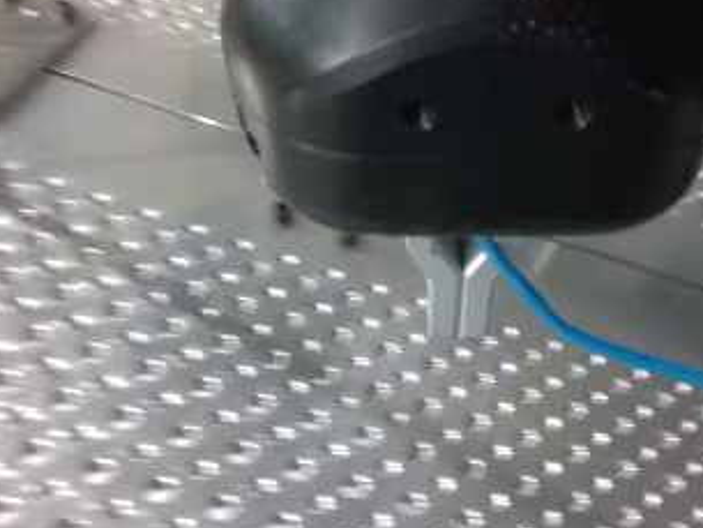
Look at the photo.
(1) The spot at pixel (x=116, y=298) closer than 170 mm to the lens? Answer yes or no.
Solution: no
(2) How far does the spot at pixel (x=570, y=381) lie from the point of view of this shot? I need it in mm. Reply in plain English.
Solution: 290 mm.
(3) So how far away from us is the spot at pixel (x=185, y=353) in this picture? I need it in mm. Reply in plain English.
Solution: 261 mm.
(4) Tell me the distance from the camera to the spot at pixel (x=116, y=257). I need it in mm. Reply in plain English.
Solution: It's roughly 285 mm from the lens.
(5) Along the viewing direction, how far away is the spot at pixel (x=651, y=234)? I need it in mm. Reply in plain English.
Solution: It's about 368 mm away.
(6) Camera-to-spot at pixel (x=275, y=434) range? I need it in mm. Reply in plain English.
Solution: 248 mm.
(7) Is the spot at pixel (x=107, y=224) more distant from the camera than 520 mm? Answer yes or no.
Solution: no
